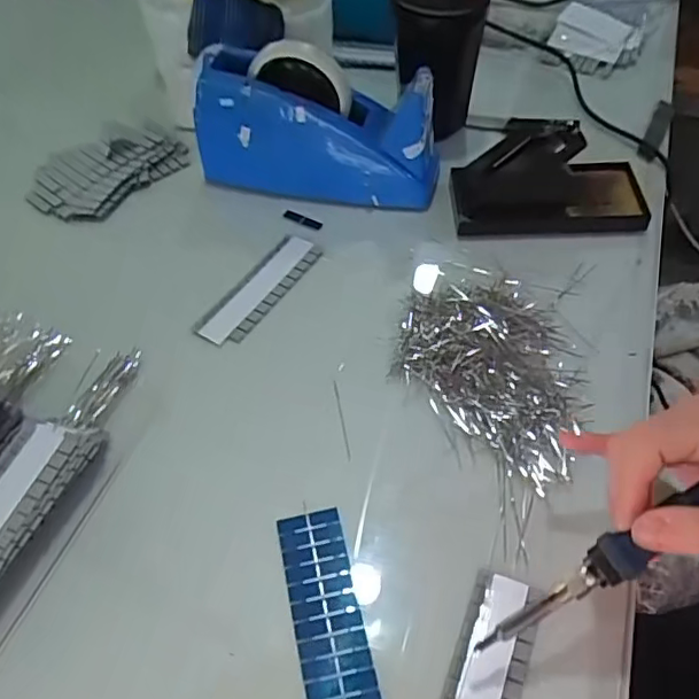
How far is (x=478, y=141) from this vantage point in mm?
622

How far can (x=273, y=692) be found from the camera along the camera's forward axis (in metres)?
0.351

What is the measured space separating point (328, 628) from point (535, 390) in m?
0.213

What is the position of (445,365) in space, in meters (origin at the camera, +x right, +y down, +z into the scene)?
(0.070, 0.012, 0.466)

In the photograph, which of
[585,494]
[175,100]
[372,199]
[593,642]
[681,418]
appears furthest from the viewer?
[175,100]

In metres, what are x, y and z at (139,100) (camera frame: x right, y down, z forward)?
(-0.240, -0.284, 0.738)

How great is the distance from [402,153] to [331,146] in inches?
2.47

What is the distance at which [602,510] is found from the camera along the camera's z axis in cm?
40.1

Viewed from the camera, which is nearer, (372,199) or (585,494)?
(585,494)

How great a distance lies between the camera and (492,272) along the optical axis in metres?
0.529

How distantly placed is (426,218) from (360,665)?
1.199 feet

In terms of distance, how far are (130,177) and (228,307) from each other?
19.2 centimetres

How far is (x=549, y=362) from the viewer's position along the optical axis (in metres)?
0.469

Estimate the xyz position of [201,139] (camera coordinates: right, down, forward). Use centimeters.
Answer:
(-13.0, -18.5, 56.8)

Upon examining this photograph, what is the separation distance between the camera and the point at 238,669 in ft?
1.179

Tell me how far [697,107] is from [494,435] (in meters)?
1.226

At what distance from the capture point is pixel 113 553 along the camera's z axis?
388 millimetres

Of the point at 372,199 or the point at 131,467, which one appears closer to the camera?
the point at 131,467

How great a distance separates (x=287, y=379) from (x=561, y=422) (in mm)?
196

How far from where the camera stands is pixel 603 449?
360mm

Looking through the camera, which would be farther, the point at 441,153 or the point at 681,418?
the point at 441,153

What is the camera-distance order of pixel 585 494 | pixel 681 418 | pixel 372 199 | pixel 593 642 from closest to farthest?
pixel 681 418
pixel 593 642
pixel 585 494
pixel 372 199

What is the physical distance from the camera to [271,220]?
57.8 cm
